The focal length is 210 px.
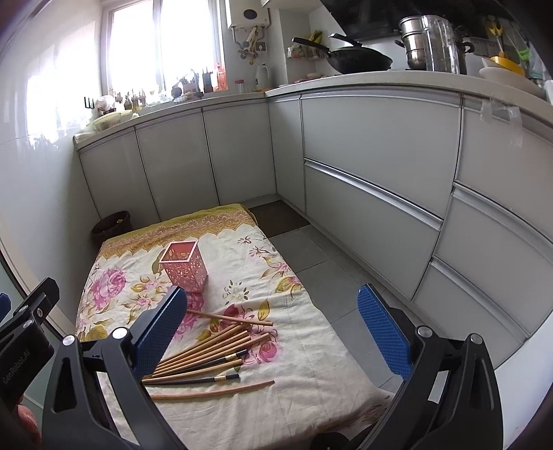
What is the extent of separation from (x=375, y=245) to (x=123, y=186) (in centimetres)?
132.5

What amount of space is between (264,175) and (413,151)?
1.027 meters

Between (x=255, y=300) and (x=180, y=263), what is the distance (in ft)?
0.574

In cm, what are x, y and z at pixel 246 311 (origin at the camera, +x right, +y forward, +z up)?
(-5.4, 40.9, -16.6)

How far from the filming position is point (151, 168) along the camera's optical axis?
1045mm

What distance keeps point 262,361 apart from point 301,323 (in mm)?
103

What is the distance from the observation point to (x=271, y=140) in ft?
4.164

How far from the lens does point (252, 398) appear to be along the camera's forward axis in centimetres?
25.0

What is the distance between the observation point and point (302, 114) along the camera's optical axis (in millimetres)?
876

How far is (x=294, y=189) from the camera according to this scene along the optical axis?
120.8 cm

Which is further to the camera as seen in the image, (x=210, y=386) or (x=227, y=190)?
(x=227, y=190)

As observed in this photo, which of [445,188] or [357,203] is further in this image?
[357,203]

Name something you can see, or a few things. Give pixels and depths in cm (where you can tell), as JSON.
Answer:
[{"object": "glossy wall", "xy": [41, 100]}, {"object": "cabinet fronts", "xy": [380, 173], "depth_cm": 59.9}]

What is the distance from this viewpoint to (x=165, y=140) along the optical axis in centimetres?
100.9

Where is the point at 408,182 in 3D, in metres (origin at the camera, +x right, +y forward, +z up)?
(0.383, 0.507, 0.130)

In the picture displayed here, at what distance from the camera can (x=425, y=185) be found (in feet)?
1.484

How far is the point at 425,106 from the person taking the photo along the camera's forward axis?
357 mm

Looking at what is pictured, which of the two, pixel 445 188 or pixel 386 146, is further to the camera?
pixel 386 146
